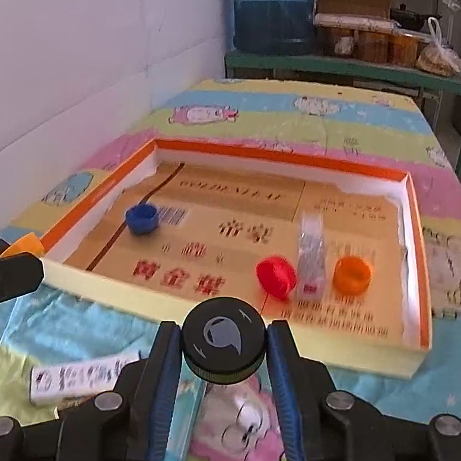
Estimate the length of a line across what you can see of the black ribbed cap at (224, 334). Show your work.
Physical size: about 3.1 cm
Endpoints: (224, 296), (224, 385)
Size in pixels = 385 - 296 = 89 px
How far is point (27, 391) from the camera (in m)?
0.203
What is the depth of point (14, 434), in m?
0.062
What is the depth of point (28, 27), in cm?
32.5
